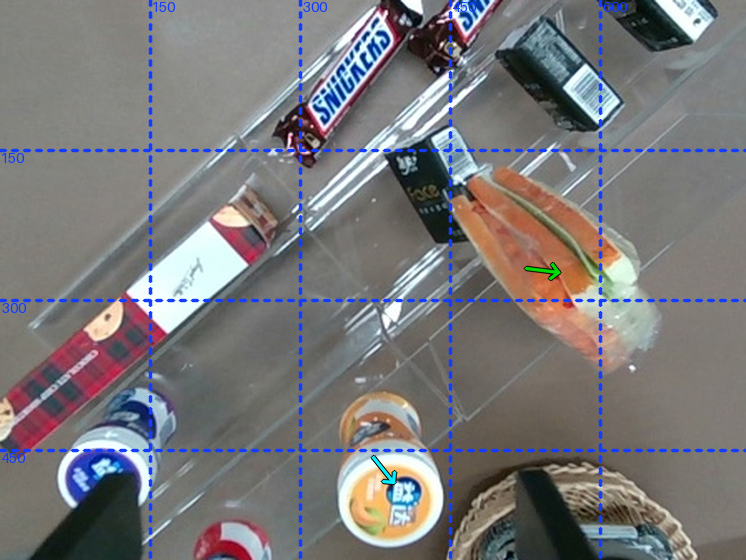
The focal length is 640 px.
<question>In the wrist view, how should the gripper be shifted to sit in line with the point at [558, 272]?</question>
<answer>Move 9.6 centimetres to the right and 2.6 centimetres up.</answer>
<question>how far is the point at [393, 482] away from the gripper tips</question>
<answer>Around 18.5 centimetres to the point at [393, 482].</answer>
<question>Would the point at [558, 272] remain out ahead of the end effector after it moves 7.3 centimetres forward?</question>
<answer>Yes</answer>
